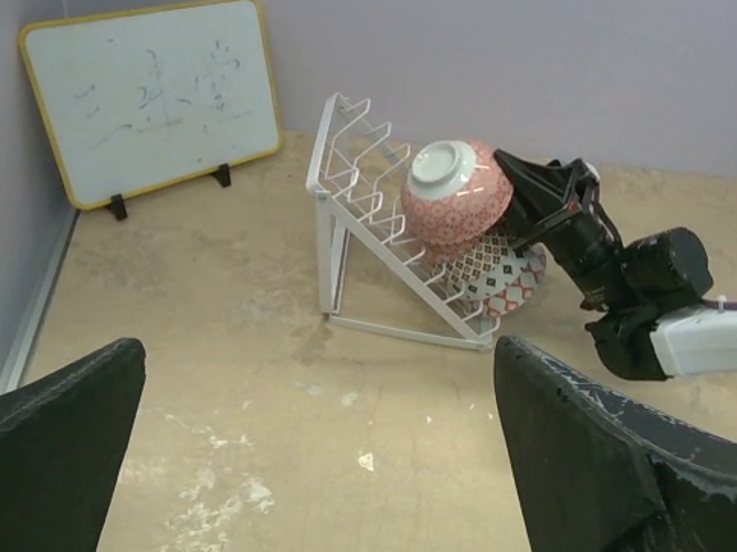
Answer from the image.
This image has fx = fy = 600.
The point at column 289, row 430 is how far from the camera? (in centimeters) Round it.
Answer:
60 centimeters
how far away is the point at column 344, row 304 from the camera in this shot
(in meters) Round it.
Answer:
0.71 meters
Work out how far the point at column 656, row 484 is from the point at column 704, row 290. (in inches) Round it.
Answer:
22 inches
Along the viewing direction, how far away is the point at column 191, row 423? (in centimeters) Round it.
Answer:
58 centimeters
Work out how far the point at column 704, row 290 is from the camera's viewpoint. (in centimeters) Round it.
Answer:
55 centimeters
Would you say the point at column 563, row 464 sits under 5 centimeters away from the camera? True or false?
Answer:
false
